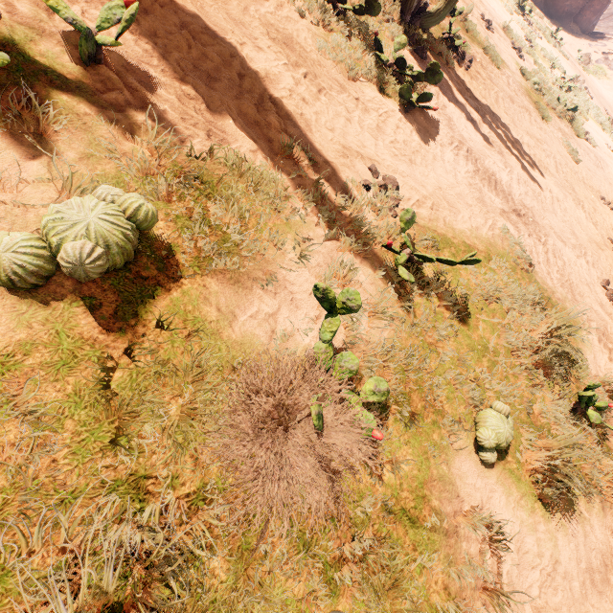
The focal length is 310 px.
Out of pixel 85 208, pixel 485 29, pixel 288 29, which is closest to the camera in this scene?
pixel 85 208

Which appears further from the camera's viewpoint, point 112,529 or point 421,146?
point 421,146

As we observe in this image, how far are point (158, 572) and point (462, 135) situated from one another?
598 centimetres

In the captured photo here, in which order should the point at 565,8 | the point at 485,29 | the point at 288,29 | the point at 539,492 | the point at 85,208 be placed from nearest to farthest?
the point at 85,208 < the point at 539,492 < the point at 288,29 < the point at 485,29 < the point at 565,8

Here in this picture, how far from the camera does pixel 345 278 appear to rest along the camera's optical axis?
2.38 metres

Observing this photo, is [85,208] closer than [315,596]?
Yes

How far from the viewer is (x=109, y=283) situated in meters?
1.47

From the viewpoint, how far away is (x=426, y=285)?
2.81 meters

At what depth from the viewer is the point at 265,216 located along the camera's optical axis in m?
2.17

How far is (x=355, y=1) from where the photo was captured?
471 cm

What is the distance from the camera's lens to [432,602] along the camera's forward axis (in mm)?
1708

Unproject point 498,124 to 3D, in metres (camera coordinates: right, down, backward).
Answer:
(3.76, -3.55, -6.00)

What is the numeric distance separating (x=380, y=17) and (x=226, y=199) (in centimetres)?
541

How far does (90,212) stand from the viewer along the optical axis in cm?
133

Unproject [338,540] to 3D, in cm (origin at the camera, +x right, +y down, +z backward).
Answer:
(17, 124, -162)

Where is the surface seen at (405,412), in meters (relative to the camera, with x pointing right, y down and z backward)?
(0.69, 0.73, -2.12)

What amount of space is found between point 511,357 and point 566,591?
177cm

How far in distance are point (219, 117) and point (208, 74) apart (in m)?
0.49

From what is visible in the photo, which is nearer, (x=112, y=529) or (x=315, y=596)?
(x=112, y=529)

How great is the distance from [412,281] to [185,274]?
5.47 ft

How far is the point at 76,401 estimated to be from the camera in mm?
1230

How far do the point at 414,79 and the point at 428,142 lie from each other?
0.87 metres

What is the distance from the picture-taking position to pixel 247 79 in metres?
2.76
